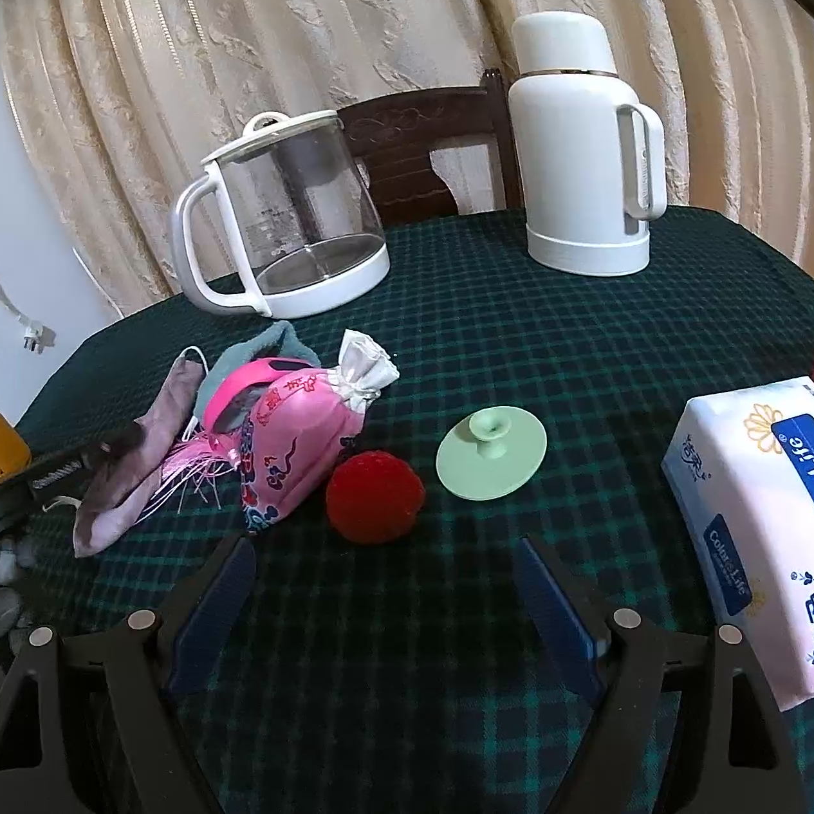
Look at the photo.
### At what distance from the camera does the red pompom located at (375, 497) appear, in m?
0.160 m

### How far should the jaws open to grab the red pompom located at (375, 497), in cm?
4.0 cm

